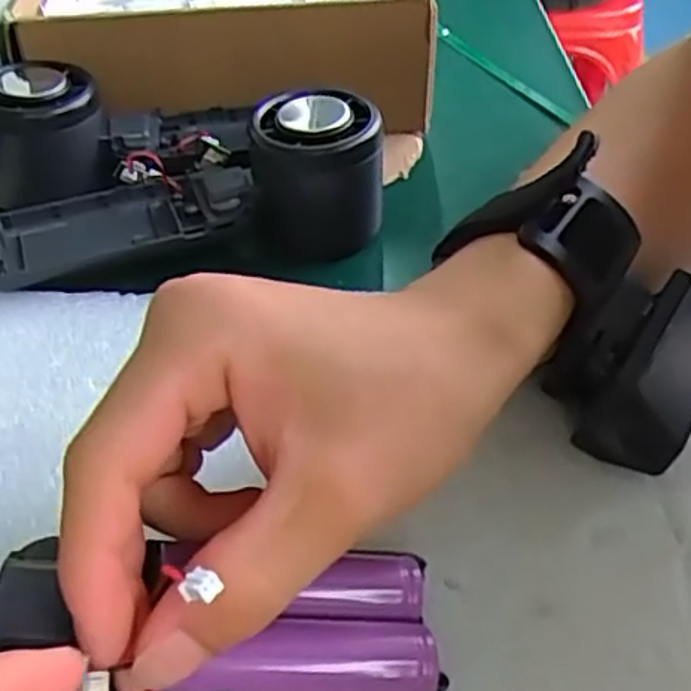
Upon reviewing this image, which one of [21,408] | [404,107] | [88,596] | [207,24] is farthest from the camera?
[404,107]

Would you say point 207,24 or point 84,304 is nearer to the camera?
point 84,304

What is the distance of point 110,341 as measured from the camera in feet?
1.012

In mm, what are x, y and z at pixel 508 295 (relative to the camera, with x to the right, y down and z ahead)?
(45, -14, 233)

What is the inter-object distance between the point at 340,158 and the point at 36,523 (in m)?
0.173

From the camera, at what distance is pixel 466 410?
0.680 feet

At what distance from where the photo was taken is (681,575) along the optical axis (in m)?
0.243

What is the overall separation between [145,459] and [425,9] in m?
0.293

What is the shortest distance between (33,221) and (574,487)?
0.236 metres

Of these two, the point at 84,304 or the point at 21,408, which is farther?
the point at 84,304

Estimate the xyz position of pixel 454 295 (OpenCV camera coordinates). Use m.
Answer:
(0.029, -0.013, 0.228)

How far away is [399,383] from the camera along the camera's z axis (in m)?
0.195

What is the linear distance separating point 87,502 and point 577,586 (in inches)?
5.54

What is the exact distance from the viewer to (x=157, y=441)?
6.91 inches

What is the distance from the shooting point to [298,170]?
334 millimetres

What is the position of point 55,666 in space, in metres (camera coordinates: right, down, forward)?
(-0.052, 0.058, 0.155)

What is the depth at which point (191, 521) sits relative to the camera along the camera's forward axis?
0.210m

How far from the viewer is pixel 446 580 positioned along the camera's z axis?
0.794 ft

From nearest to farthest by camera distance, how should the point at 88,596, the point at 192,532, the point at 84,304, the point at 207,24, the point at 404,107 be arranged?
the point at 88,596, the point at 192,532, the point at 84,304, the point at 207,24, the point at 404,107

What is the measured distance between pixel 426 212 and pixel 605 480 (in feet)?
0.547

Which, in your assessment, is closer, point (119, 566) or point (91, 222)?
point (119, 566)

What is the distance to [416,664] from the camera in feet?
0.676

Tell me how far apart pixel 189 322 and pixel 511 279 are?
0.328ft
